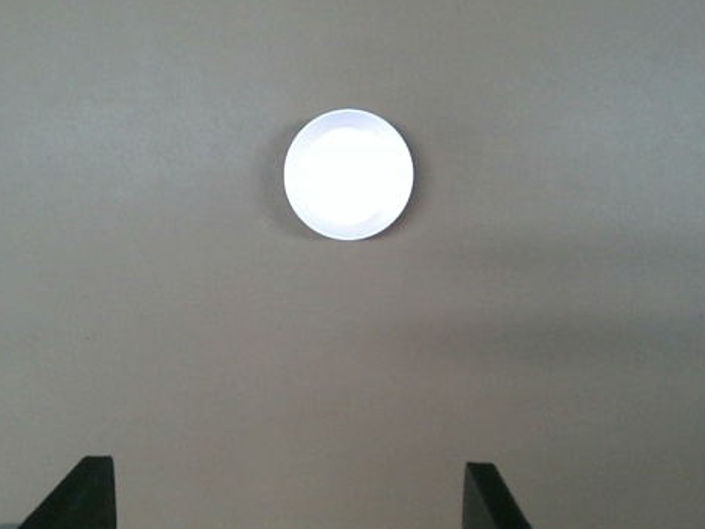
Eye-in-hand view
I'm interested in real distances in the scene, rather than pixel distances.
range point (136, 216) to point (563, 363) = 0.462 m.
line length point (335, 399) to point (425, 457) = 0.114 m.
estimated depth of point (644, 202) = 0.599 m.
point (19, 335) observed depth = 0.608 m.
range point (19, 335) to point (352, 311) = 0.353 m.
